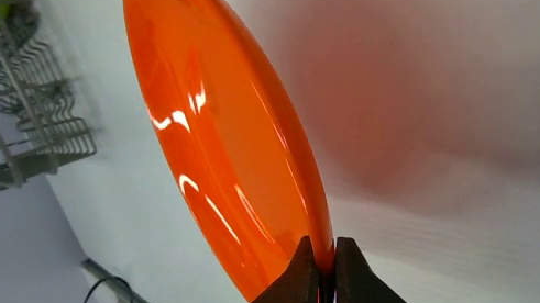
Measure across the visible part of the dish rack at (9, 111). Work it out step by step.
True size: about 17.2 cm
Edges: (35, 11), (35, 175)
Size in pixels = 175 - 11 = 164 px
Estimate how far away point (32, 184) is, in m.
0.815
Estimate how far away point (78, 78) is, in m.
0.446
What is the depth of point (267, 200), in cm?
18.6
